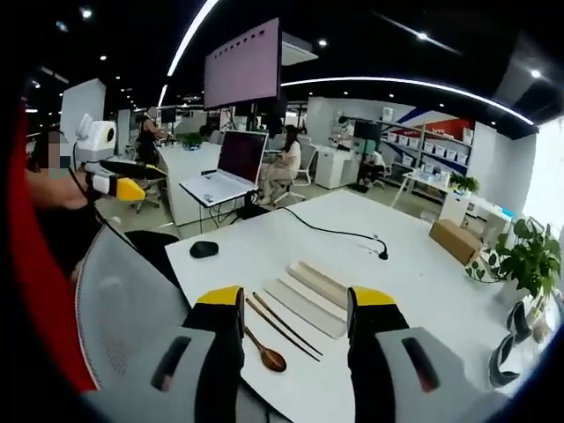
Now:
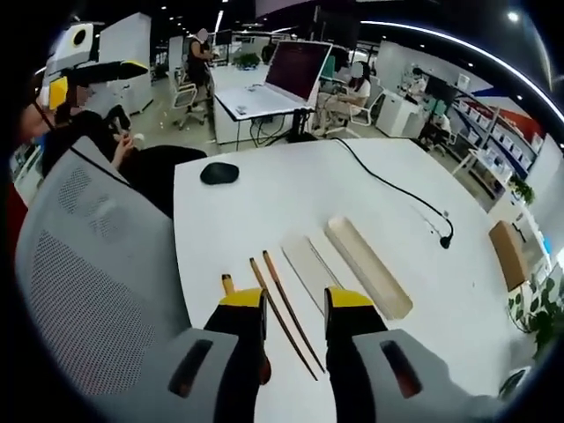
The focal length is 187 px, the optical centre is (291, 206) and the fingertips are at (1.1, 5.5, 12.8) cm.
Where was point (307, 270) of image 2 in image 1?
[287, 298]
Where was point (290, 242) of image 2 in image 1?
[268, 284]
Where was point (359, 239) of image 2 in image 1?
[315, 272]
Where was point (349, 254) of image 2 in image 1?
[312, 283]
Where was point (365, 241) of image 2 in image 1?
[320, 272]
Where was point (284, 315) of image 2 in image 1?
[281, 328]
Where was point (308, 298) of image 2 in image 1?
[295, 316]
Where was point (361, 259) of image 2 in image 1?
[322, 285]
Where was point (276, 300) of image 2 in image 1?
[273, 320]
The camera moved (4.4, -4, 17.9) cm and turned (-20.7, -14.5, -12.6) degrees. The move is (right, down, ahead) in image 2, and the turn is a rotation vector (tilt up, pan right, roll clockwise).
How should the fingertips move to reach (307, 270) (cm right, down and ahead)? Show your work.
In image 1: (287, 298)
Lens distortion: too large to triangulate
Depth ≈ 31.4 cm
Right of the camera ≈ 2.8 cm
Down from the camera ≈ 11.4 cm
From the fingertips = (right, down, depth) − fingertips = (2.8, 11.4, 31.4) − (1.1, 5.5, 12.8) = (1.7, 5.9, 18.6) cm
Would the fingertips close on that exact spot? no
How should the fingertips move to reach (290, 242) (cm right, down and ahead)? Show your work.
In image 1: (268, 284)
Lens distortion: too large to triangulate
Depth ≈ 35.1 cm
Right of the camera ≈ -0.3 cm
Down from the camera ≈ 6.9 cm
From the fingertips = (right, down, depth) − fingertips = (-0.3, 6.9, 35.1) − (1.1, 5.5, 12.8) = (-1.4, 1.4, 22.3) cm
Would the fingertips close on that exact spot? no
